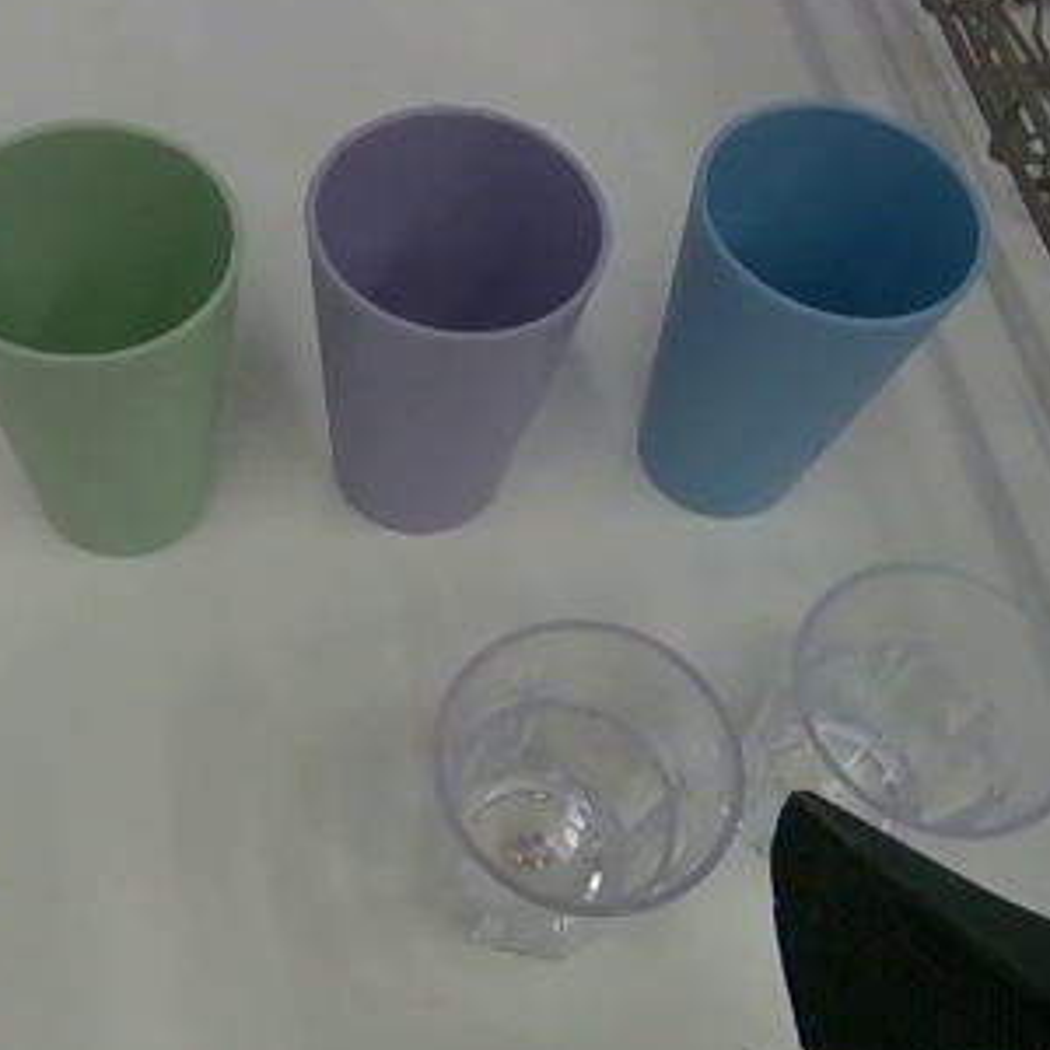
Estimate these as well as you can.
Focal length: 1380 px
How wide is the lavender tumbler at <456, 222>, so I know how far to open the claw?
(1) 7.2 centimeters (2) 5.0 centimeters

1

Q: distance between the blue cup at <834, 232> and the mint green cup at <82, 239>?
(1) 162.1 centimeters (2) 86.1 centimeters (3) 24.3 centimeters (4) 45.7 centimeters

3

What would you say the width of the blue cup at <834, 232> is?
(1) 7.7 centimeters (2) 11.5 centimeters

1

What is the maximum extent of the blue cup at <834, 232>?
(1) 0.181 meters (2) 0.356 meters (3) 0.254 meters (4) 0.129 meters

4

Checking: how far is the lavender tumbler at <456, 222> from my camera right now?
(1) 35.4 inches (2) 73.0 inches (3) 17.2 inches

3

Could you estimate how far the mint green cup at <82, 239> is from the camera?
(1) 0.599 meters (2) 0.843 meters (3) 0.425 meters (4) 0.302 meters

3

